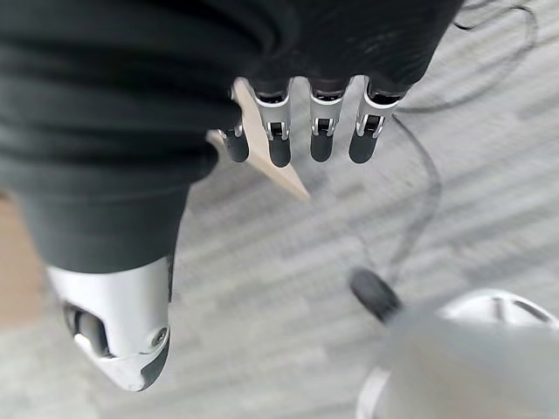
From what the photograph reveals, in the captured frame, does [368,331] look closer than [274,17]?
No

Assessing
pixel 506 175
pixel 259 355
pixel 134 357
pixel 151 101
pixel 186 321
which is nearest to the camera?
pixel 151 101

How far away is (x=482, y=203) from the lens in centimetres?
53.1

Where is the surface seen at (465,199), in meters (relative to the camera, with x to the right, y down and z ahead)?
(0.393, -0.046, 0.542)

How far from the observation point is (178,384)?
73.5cm

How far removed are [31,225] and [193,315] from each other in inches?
28.43

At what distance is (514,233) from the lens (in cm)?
51.1

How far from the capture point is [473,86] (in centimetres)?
55.2

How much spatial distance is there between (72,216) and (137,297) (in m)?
0.027

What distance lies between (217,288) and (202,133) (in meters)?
0.679

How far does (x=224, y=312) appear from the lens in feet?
2.291

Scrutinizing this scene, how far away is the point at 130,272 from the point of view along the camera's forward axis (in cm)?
7.2

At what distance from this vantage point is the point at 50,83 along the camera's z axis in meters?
0.047

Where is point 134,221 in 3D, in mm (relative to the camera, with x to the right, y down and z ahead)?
(-31, 0, 67)

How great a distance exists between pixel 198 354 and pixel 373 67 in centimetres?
77.4

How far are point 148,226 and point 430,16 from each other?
0.084 metres

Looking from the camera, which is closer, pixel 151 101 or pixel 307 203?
pixel 151 101

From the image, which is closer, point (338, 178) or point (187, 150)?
point (187, 150)

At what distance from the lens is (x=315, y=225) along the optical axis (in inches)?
24.98

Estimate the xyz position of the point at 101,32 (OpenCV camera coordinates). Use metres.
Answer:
(-0.027, -0.031, 0.046)

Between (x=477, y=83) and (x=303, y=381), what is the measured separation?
2.372ft

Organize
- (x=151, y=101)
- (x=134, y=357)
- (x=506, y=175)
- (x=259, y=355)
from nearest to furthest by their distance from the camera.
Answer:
(x=151, y=101), (x=134, y=357), (x=506, y=175), (x=259, y=355)

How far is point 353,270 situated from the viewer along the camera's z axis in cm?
60.0
